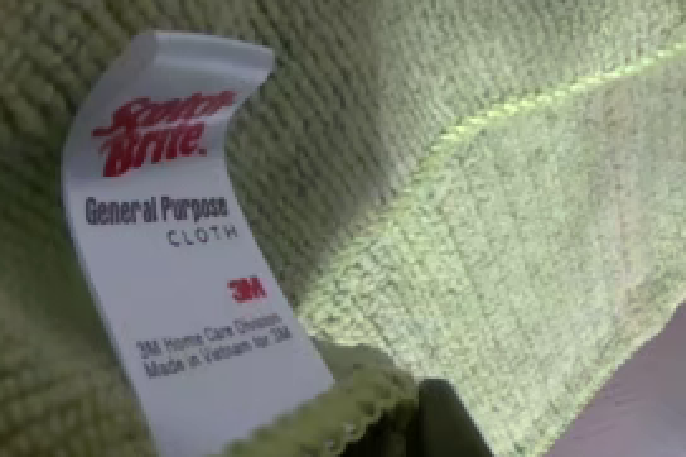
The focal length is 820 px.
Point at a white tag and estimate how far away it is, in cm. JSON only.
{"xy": [225, 367], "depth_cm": 8.2}
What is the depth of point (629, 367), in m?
0.286
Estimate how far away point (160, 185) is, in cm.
8.9
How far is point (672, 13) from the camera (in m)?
0.126
